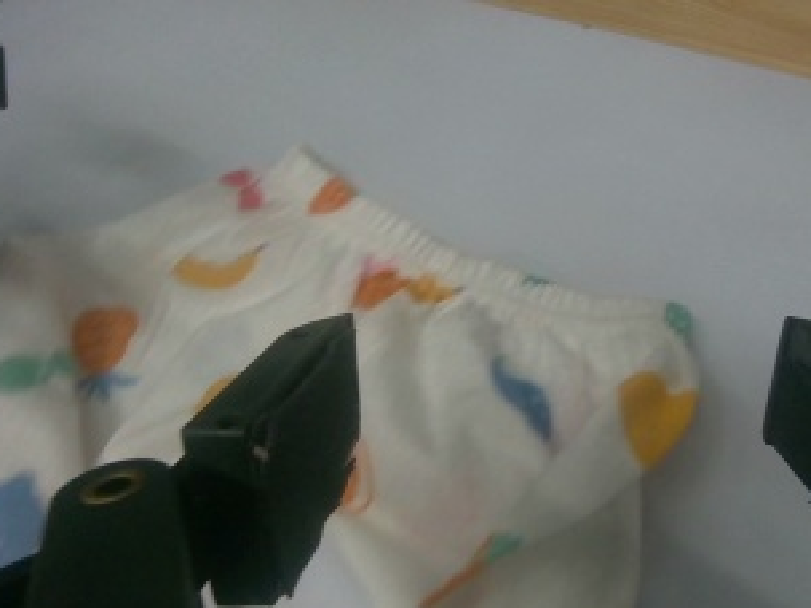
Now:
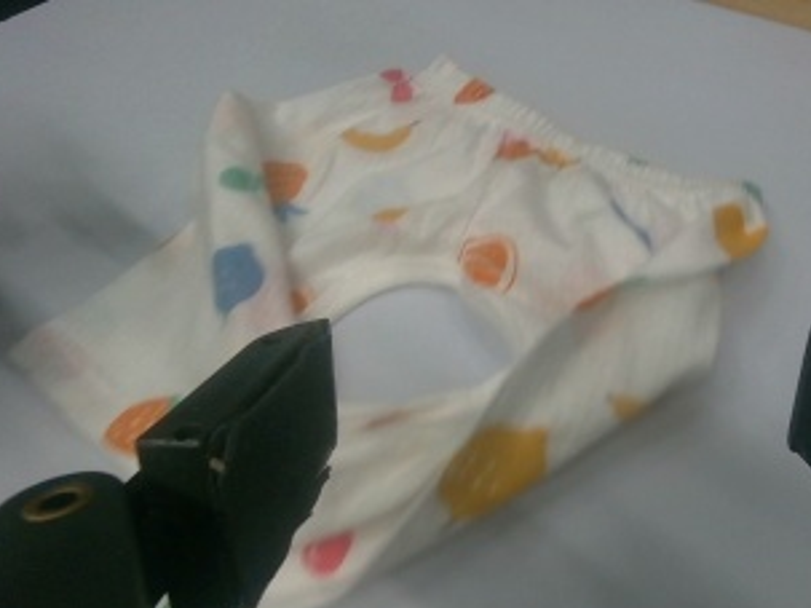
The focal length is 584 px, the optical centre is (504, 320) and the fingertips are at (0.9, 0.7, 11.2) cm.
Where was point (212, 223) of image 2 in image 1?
out of view
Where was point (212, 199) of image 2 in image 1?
out of view
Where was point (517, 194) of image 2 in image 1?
[376, 363]
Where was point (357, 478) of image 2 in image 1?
out of view
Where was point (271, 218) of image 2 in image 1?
[72, 410]
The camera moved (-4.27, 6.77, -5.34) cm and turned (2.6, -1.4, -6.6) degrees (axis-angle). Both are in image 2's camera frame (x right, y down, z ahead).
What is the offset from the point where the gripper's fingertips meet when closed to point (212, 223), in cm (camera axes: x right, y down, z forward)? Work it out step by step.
Same point in image 1: out of view, so can't triangulate
Depth by eye ≈ 23.6 cm
Right of the camera = (x − centre x) × depth ÷ focal length = (212 − 504) × 23.6 ÷ 584 = -11.8 cm
Down from the camera = (y − centre y) × depth ÷ focal length = (223 − 320) × 23.6 ÷ 584 = -3.9 cm
From the fingertips = (right, down, depth) − fingertips = (-11.8, -3.9, 23.6) − (0.9, 0.7, 11.2) = (-12.7, -4.6, 12.4) cm
Between the fingers? no
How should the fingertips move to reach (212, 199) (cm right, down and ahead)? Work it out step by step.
Same point in image 1: out of view, so can't triangulate
Depth by eye ≈ 24.0 cm
Right of the camera = (x − centre x) × depth ÷ focal length = (212 − 504) × 24.0 ÷ 584 = -12.0 cm
Down from the camera = (y − centre y) × depth ÷ focal length = (199 − 320) × 24.0 ÷ 584 = -5.0 cm
From the fingertips = (right, down, depth) − fingertips = (-12.0, -5.0, 24.0) − (0.9, 0.7, 11.2) = (-12.9, -5.7, 12.8) cm
Between the fingers? no
